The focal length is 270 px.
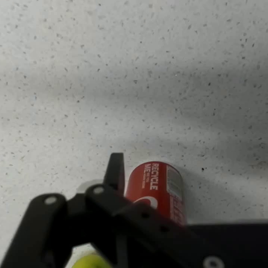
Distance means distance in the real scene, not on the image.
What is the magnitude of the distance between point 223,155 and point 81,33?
6.78 inches

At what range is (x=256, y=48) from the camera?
0.716ft

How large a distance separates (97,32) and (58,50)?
0.126 ft

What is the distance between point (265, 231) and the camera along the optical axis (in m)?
0.09

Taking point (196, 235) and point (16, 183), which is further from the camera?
point (16, 183)

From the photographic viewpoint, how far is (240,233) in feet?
0.28

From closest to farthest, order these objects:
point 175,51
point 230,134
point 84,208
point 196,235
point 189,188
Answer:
1. point 196,235
2. point 84,208
3. point 175,51
4. point 230,134
5. point 189,188

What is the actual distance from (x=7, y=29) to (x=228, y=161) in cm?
23.4

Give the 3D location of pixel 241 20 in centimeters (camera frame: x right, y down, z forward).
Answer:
(8.5, -9.0, 21.0)

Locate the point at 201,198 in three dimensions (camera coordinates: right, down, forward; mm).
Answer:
(73, 69, 291)

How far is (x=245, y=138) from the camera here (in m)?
0.25

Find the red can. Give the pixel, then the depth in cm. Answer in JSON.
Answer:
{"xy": [155, 190], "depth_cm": 23.1}

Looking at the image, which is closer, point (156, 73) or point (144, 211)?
point (144, 211)

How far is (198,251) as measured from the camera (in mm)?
72

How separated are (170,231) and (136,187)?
0.16m

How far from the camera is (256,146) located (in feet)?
0.84

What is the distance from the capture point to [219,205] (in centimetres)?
29.3

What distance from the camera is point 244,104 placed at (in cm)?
24.0
